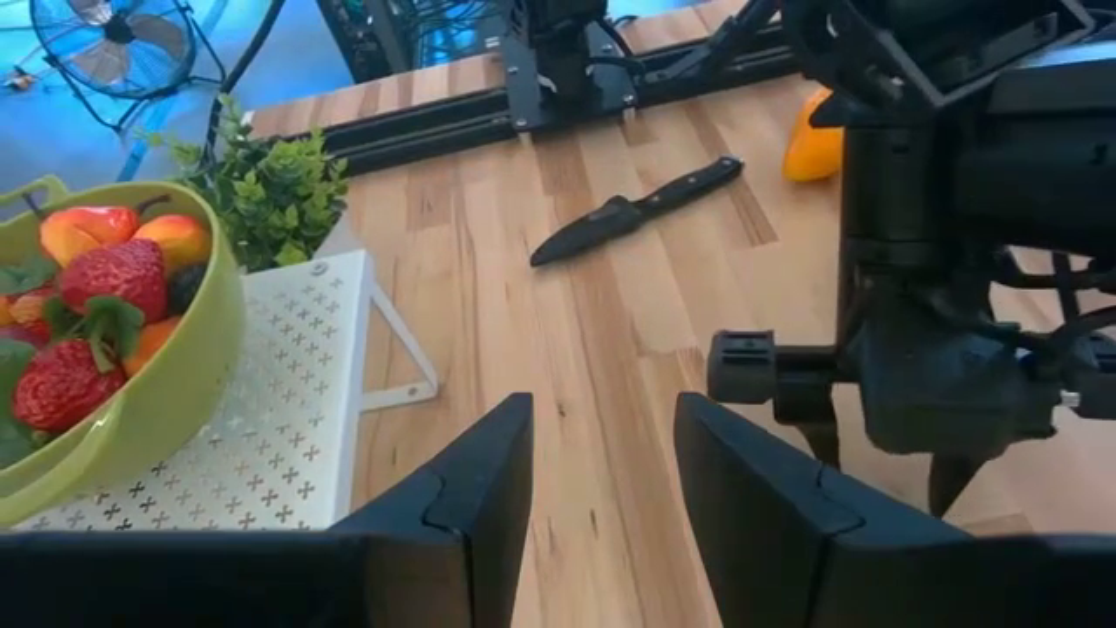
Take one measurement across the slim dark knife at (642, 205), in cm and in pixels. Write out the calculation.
Physical size: about 19.2 cm
Edges: (538, 250), (742, 164)
Apparent size = sqrt((742 - 538)^2 + (250 - 164)^2) = 221 px
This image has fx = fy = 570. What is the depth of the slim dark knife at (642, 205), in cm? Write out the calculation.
Depth = focal length * physical size / apparent size = 570 * 19.2 / 221 = 49.5 cm
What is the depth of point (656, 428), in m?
0.36
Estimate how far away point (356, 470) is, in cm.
38.3
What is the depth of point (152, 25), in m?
2.54
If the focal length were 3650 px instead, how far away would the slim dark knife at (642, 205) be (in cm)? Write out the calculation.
Depth = focal length * physical size / apparent size = 3650 * 19.2 / 221 = 317.1 cm
